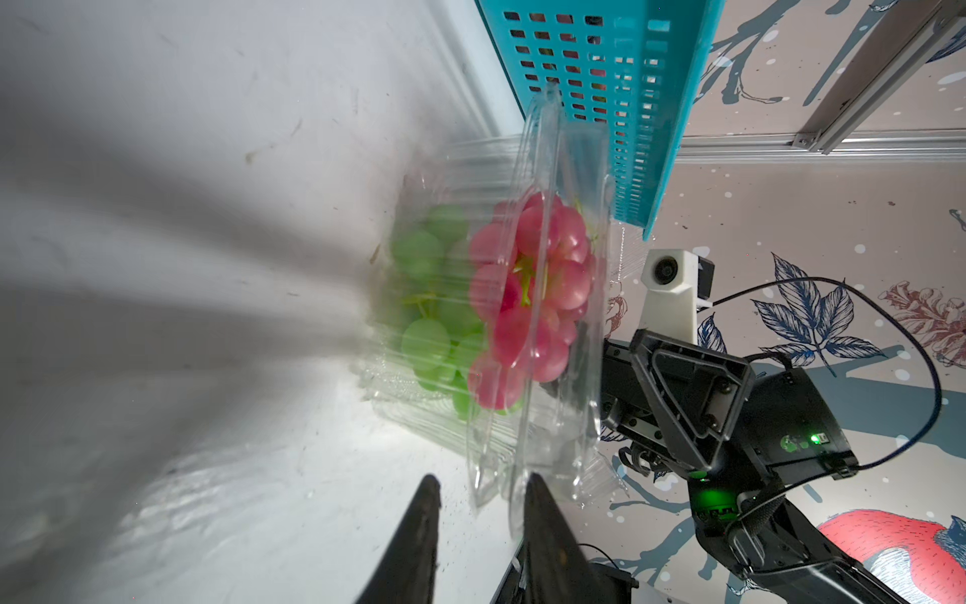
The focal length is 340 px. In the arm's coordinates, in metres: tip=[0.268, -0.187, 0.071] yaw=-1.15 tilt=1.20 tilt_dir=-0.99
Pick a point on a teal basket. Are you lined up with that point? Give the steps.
Teal basket: at (622, 53)
Going straight down, the gripper lands at: (324, 433)
Offset right in the image ≈ 0.129 m
Offset up in the image ≈ 0.129 m
Image right, in the arm's axes = (cos(yaw), sin(yaw)) = (cos(-1.15), sin(-1.15)) = (0.408, -0.913)
Image up, in the arm's axes = (-sin(yaw), cos(yaw)) = (0.913, 0.408)
Move = offset right × image right + offset up × image up = 0.129 × (0.408, -0.913) + 0.129 × (0.913, 0.408) = (0.170, -0.065) m
New position = tip + move = (0.268, -0.187) + (0.170, -0.065) = (0.438, -0.252) m
Distance to move = √(0.170² + (-0.065)²) = 0.182 m
Lined up (within 0.02 m)? 0.182 ≥ 0.02, so no
